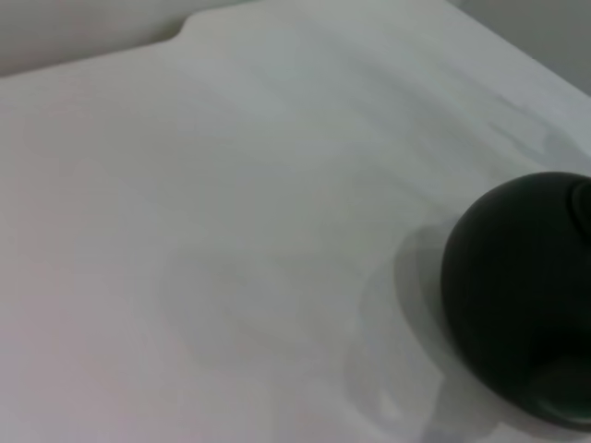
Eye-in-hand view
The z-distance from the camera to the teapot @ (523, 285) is 10 in.
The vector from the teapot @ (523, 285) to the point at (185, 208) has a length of 7 in.
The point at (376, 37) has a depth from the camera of 20 in.
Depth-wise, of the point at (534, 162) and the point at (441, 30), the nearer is the point at (534, 162).
